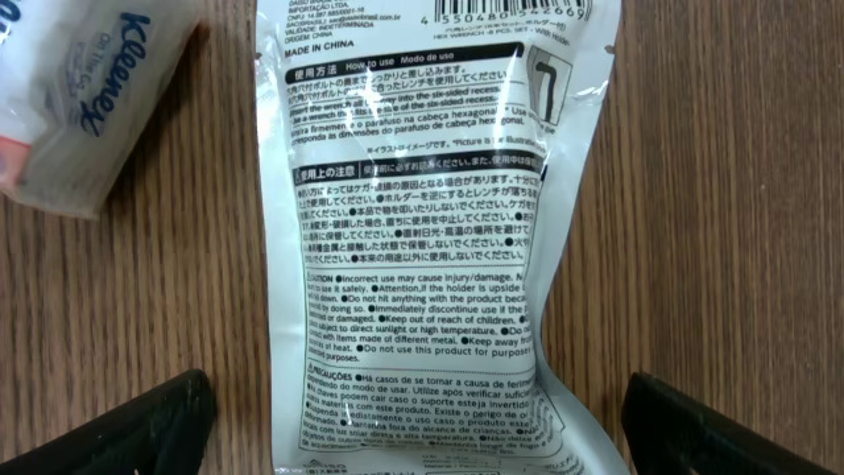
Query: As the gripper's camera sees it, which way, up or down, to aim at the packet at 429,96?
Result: up
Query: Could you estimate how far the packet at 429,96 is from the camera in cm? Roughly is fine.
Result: 8
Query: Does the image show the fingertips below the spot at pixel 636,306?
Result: yes
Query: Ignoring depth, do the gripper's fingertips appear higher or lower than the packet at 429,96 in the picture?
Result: lower
